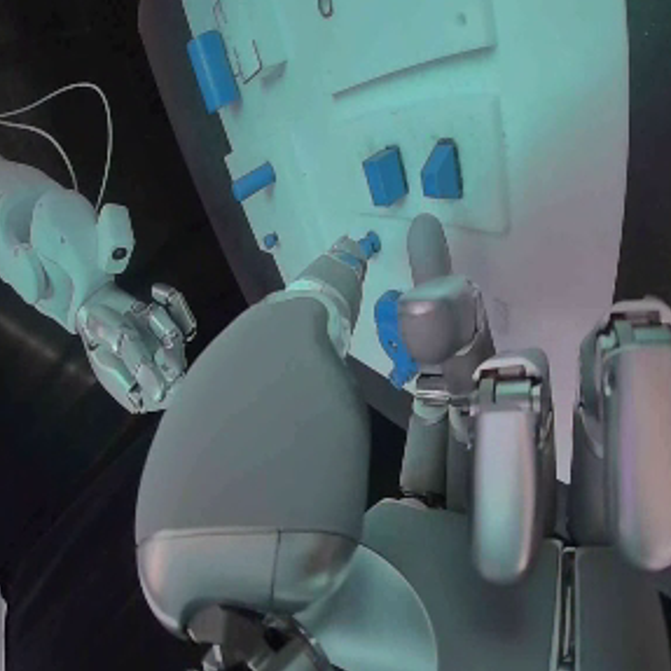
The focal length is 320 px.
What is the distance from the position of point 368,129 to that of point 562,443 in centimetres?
20.2

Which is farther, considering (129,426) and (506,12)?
(129,426)

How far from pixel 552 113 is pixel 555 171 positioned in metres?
0.020

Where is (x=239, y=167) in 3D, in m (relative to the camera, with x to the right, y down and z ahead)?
(-0.111, -0.149, 0.331)

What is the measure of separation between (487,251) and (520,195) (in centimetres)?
3.3

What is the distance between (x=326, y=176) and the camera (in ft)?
0.745

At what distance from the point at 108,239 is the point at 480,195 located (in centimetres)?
33.7

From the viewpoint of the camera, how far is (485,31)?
0.291ft

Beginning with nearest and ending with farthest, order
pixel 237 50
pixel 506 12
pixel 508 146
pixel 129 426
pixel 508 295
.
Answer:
pixel 506 12, pixel 508 146, pixel 508 295, pixel 237 50, pixel 129 426

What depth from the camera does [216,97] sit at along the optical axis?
0.256m

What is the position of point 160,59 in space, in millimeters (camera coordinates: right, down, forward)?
(-336, -388, 451)

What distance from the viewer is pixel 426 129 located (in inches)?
5.22

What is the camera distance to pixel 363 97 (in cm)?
16.1

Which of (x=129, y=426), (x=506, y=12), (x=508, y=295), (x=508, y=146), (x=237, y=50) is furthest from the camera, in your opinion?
(x=129, y=426)

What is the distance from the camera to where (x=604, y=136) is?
78 millimetres

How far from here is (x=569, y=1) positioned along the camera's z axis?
6.2 centimetres

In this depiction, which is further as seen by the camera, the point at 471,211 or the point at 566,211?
the point at 471,211

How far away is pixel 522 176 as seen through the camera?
11.3 cm

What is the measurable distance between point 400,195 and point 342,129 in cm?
5.8

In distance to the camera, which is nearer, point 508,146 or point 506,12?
point 506,12

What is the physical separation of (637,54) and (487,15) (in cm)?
5.7

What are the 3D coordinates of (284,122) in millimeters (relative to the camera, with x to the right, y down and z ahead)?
(-46, -139, 238)

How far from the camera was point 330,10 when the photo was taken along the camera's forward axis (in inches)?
5.38
